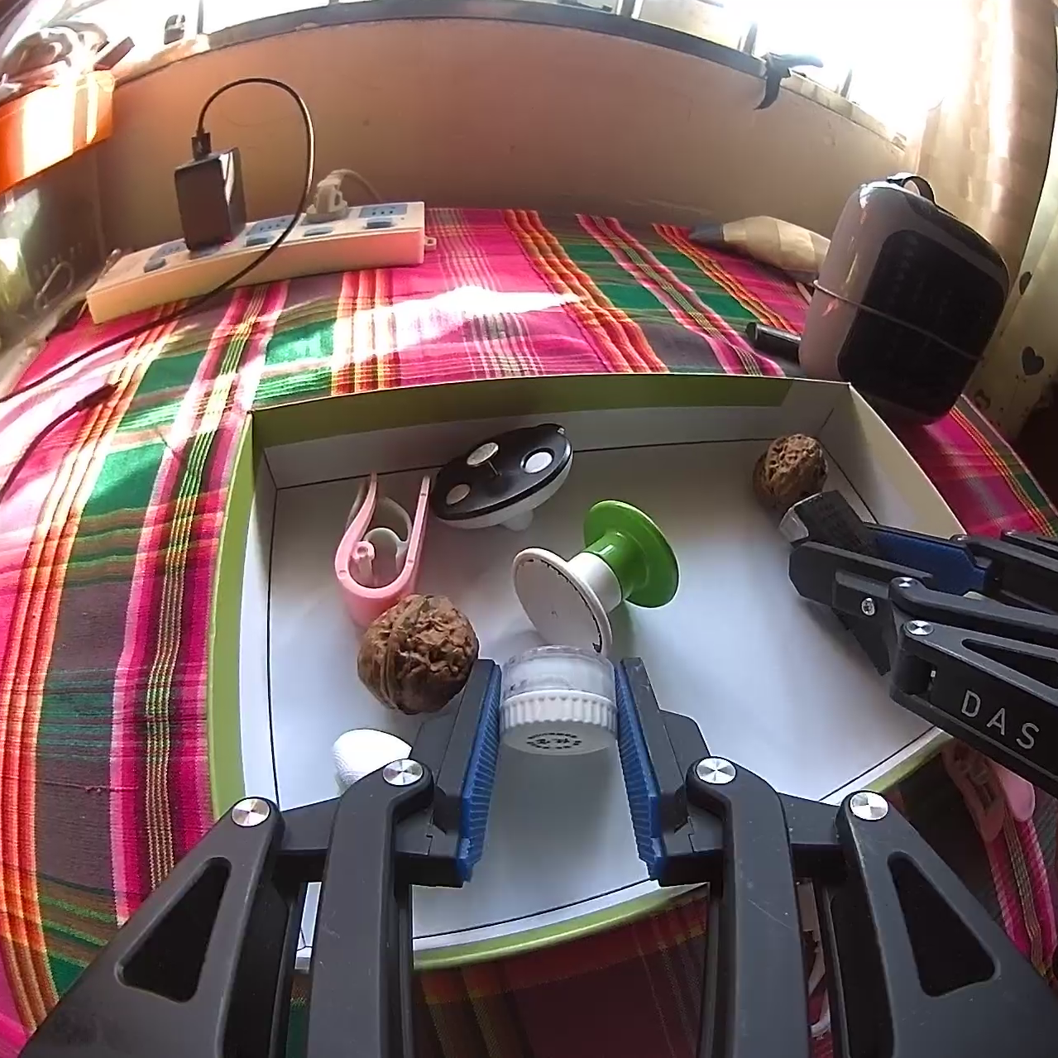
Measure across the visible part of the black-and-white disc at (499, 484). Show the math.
Physical size ≈ 4.4 cm
Edge pixels: (437, 519), (570, 444)
Size in the image = √((570 - 437)² + (519 - 444)²) = 153 px
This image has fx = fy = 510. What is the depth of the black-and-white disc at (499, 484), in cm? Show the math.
Depth = focal length × physical size / size in the image = 510 × 4.4 / 153 = 14.7 cm
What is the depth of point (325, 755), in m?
0.110
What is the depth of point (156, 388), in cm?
18.5
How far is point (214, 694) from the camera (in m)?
0.082
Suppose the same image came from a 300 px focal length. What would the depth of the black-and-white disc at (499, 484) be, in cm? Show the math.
Depth = focal length × physical size / size in the image = 300 × 4.4 / 153 = 8.6 cm
